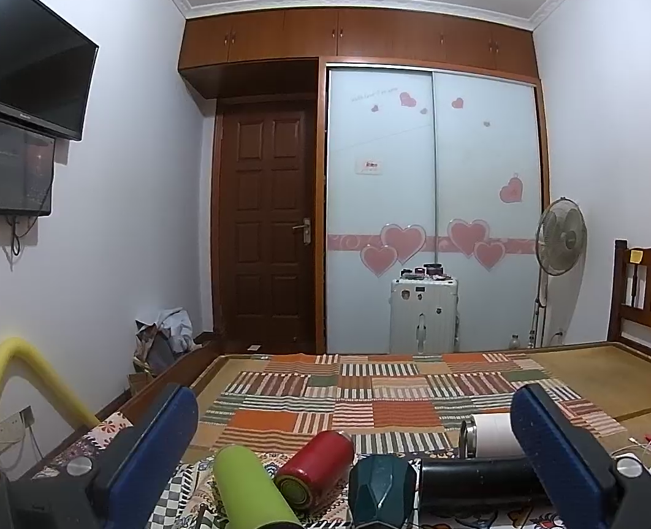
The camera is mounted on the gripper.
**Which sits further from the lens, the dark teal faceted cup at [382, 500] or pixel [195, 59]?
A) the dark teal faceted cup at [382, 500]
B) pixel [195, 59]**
B) pixel [195, 59]

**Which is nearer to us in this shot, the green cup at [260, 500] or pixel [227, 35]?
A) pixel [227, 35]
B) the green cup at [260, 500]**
B) the green cup at [260, 500]

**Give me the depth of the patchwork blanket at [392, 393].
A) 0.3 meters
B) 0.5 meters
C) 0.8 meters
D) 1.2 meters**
D) 1.2 meters

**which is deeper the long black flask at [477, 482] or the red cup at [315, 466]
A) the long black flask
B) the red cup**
B) the red cup

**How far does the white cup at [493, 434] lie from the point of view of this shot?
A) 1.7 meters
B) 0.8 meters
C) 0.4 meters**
C) 0.4 meters

